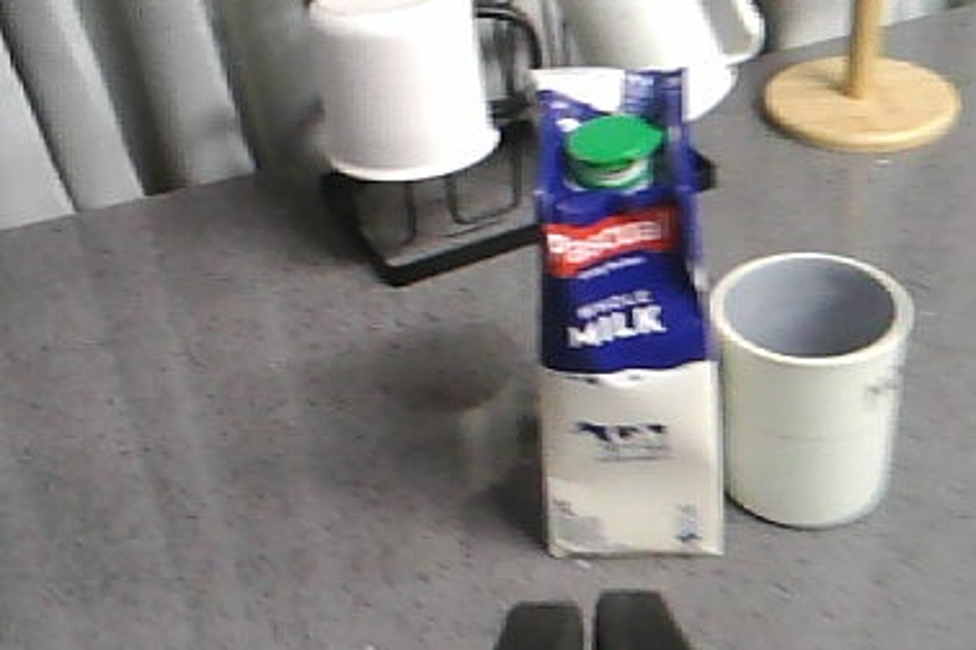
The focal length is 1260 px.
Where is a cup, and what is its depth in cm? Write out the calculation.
Pixel: (812, 326)
Edges: (812, 254), (812, 527)
Size in pixels = 527 - 254 = 273 px
Real size ≈ 12.3 cm
Depth = focal length * real size / size in pixels = 1260 * 12.3 / 273 = 56.8 cm
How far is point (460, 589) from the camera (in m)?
0.546
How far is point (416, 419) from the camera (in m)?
0.640
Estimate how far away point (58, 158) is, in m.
0.813
